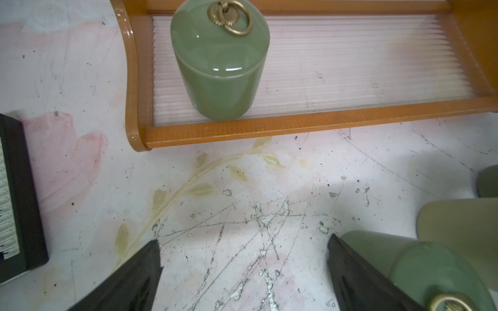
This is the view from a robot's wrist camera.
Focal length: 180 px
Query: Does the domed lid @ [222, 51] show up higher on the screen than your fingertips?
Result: Yes
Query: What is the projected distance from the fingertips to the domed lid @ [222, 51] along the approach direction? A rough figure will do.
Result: 7 centimeters
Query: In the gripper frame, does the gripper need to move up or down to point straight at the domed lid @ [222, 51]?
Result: Up
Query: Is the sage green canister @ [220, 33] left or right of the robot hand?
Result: Left
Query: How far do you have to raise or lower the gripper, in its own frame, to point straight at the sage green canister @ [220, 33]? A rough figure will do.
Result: Up by 10 centimeters
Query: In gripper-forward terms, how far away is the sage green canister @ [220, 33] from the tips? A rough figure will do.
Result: 8 centimeters
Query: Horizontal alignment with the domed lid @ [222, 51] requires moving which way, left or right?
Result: Left
